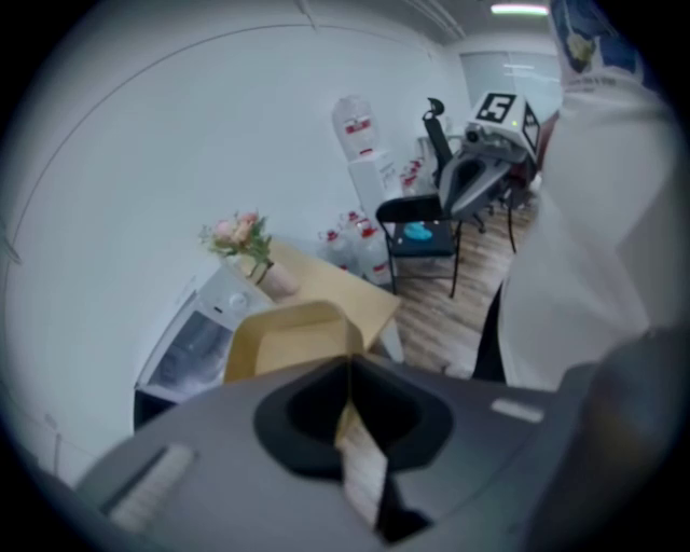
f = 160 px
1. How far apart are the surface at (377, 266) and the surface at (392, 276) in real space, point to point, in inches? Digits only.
5.1
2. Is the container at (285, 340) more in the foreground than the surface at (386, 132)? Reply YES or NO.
YES
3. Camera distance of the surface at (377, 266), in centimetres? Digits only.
116.4
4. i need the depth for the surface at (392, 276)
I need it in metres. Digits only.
1.117
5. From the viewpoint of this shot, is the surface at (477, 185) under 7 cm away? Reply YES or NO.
NO
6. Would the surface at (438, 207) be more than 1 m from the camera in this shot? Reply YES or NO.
NO
